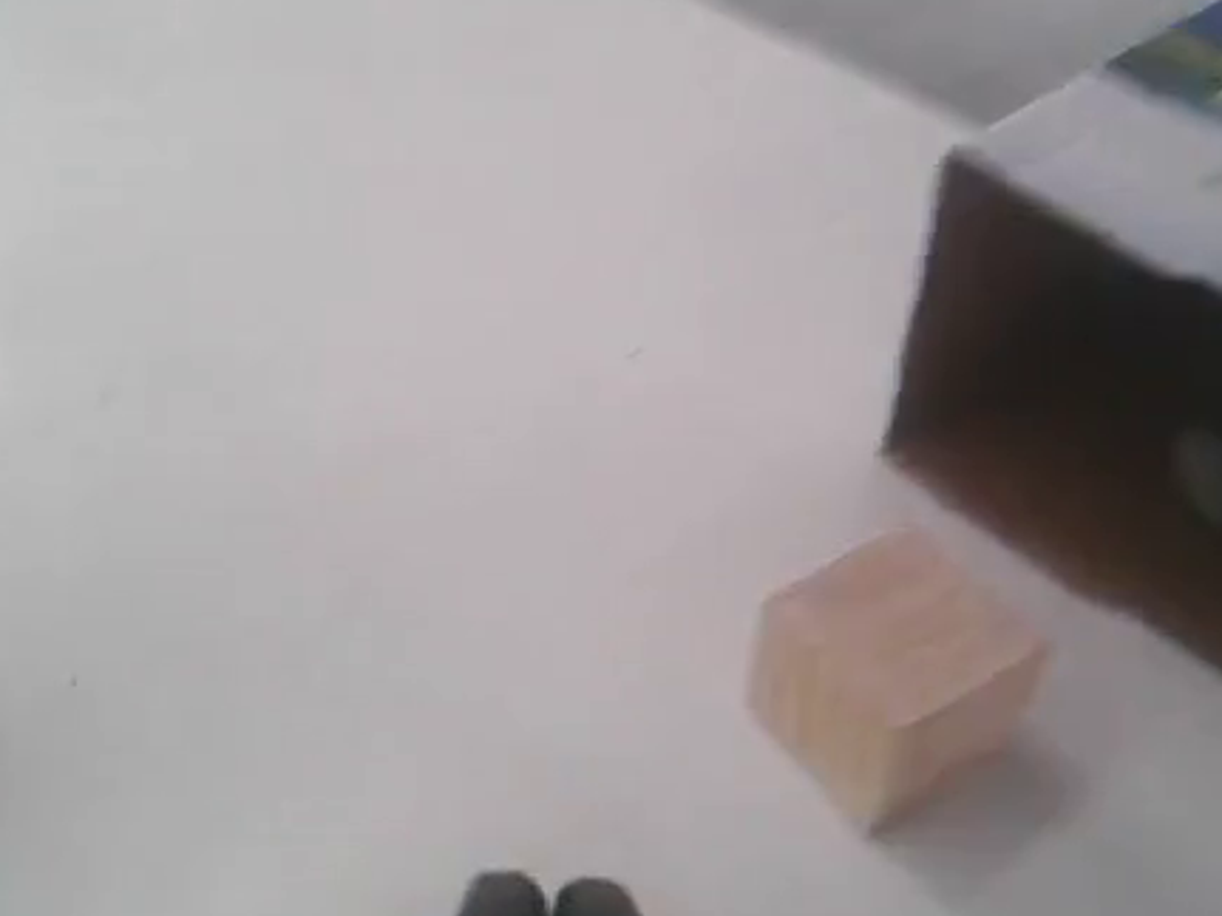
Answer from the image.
<question>Is the cube more than 10 cm in width? Write 1 for yes and 0 for no.</question>
<answer>0</answer>
<question>nearer the camera? the cube or the box
Answer in a sentence.</question>
<answer>The cube is nearer.</answer>
